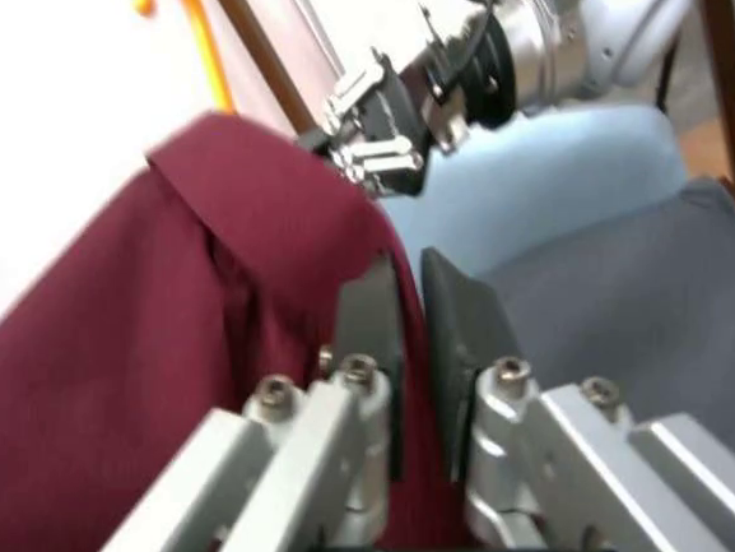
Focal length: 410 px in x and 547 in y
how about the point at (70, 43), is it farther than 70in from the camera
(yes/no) No
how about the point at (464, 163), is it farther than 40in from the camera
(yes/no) No
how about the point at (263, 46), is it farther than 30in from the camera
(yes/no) Yes
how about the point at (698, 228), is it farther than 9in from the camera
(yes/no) Yes
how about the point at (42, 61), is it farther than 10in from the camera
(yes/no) Yes
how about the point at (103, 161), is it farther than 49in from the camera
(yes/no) No
